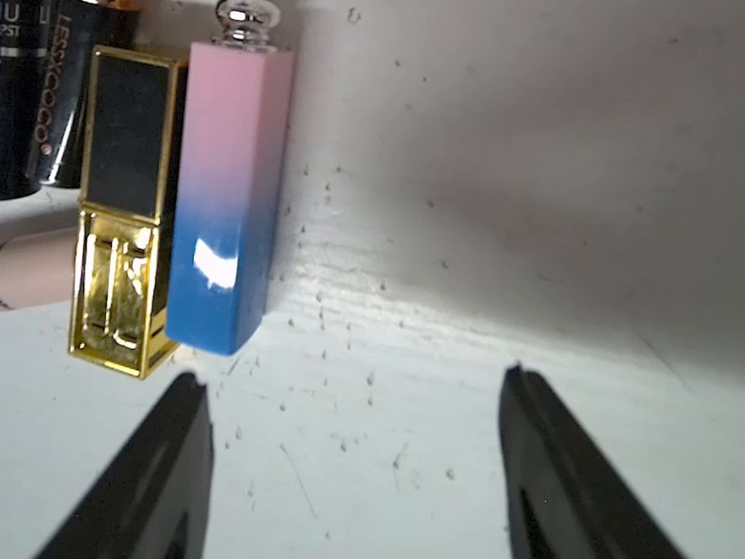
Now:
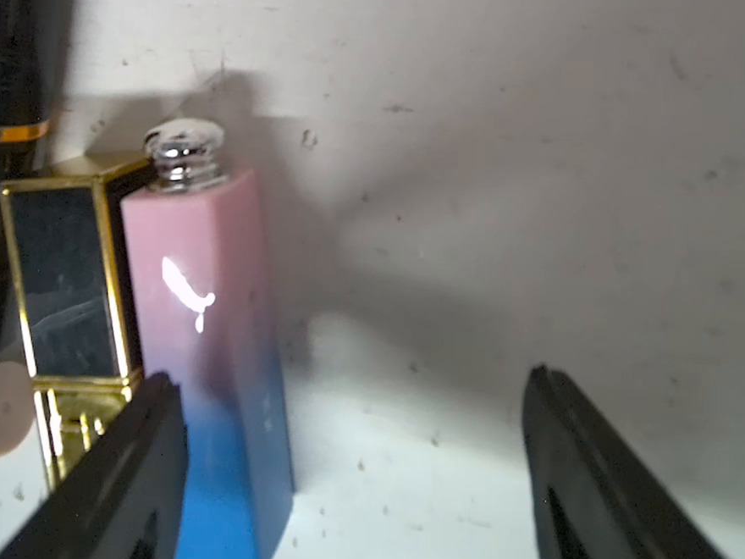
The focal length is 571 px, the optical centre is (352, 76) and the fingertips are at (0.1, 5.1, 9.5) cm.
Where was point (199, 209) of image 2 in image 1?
[254, 64]
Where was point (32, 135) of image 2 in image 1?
[135, 7]
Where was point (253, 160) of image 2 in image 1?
[305, 33]
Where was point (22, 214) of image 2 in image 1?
[109, 78]
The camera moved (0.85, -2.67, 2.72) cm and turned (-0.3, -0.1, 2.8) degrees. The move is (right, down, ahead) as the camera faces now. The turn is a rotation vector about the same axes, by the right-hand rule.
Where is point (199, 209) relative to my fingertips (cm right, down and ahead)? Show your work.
Match in image 1: (254, 64)
Lens distortion: small
Corrected for the turn = (254, 64) rotated by (0.3, 0.1, -2.8) degrees = (254, 66)
Shift in y = 66 - 209 = -143 px
Pixels from centre = 66 - 76 = -10 px
Depth = (focal length × move down - pixels from centre × move ahead) / shift = (571 × (-2.67) - (-10) × 2.72) / (-143) = (-1524.57 - (-27.2)) / (-143) = -1497.37 / (-143) = 10.5 cm
Right of the camera = (x - centre x) × depth / focal length = (199 - 352) × 10.5 / 571 = -2.8 cm
Down from the camera = (y - centre y) × depth / focal length = (209 - 76) × 10.5 / 571 = 2.4 cm
From the fingertips = (right, down, depth) - fingertips = (-2.8, 2.4, 10.5) - (0.1, 5.1, 9.5) = (-2.9, -2.7, 1.0) cm
Between the fingers? no
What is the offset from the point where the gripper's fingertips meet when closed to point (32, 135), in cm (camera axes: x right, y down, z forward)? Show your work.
Match in image 1: (135, 7)
Lens distortion: small
Corrected for the turn = (135, 7) rotated by (0.3, 0.1, -2.8) degrees = (133, 15)
Shift in y = 15 - 135 = -120 px
Pixels from centre = 15 - 76 = -61 px
Depth = (focal length × move down - pixels from centre × move ahead) / shift = (571 × (-2.67) - (-61) × 2.72) / (-120) = (-1524.57 - (-165.92)) / (-120) = -1358.65 / (-120) = 11.3 cm
Right of the camera = (x - centre x) × depth / focal length = (32 - 352) × 11.3 / 571 = -6.3 cm
Down from the camera = (y - centre y) × depth / focal length = (135 - 76) × 11.3 / 571 = 1.2 cm
From the fingertips = (right, down, depth) - fingertips = (-6.3, 1.2, 11.3) - (0.1, 5.1, 9.5) = (-6.4, -3.9, 1.8) cm
Between the fingers? no
